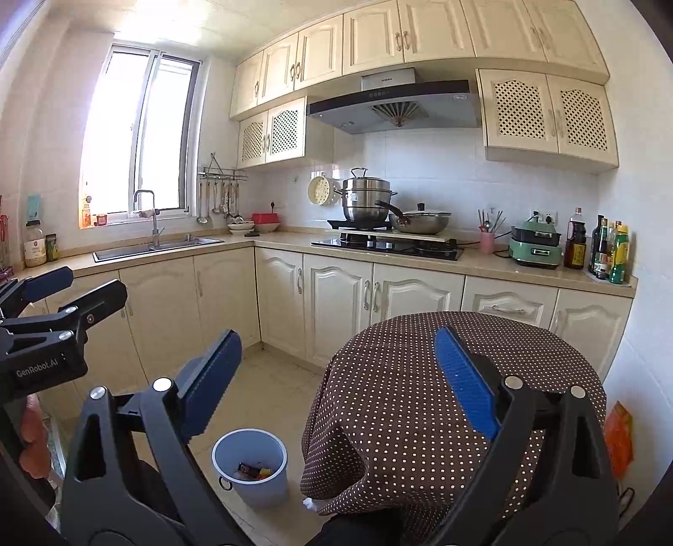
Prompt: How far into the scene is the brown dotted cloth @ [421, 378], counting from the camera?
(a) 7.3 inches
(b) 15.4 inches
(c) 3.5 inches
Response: b

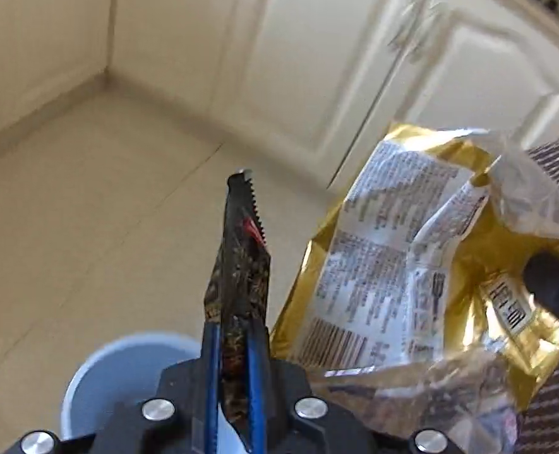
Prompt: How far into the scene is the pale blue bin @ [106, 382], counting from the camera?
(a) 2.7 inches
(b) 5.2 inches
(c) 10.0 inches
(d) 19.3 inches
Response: d

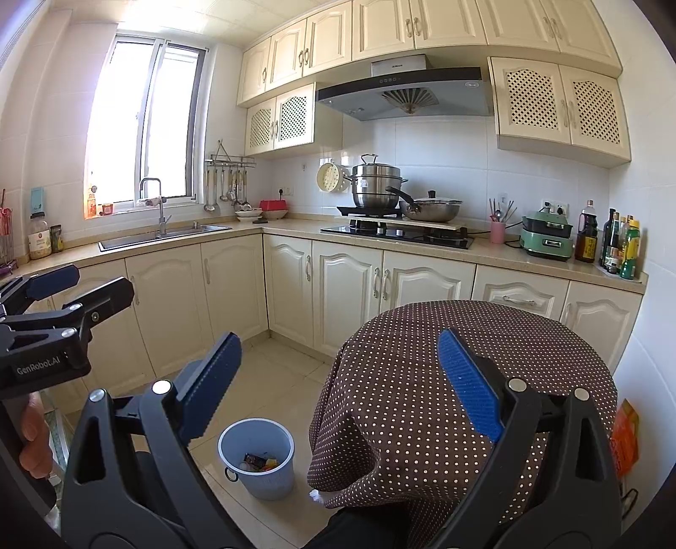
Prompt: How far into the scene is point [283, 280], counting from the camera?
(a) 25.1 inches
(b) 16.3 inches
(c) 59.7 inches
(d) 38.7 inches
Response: c

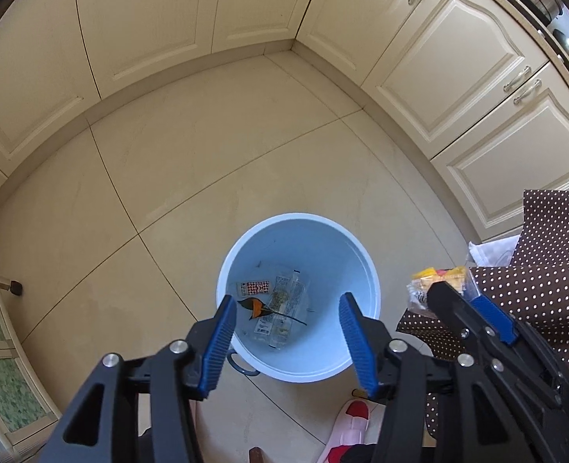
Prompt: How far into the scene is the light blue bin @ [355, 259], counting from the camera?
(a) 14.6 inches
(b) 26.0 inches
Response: a

